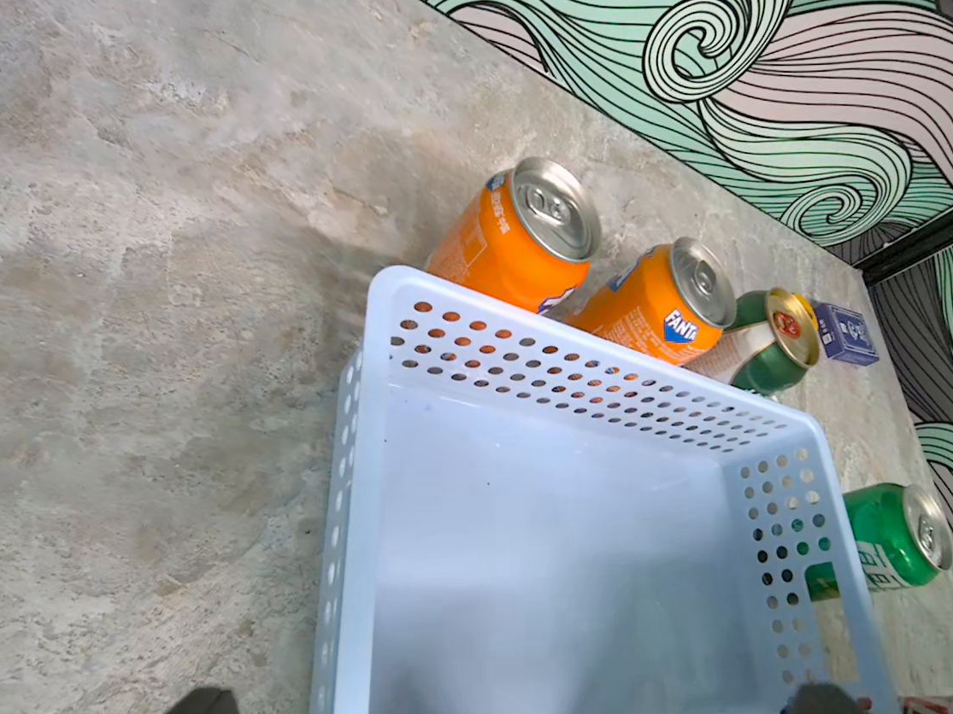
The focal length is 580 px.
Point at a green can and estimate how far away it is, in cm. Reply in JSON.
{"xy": [766, 352], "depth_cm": 35.9}
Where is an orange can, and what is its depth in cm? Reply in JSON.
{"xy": [520, 245], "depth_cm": 26.1}
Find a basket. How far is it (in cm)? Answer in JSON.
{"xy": [578, 501], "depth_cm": 35.9}
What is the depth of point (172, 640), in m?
0.222
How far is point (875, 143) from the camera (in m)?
0.679
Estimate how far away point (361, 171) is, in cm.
36.2
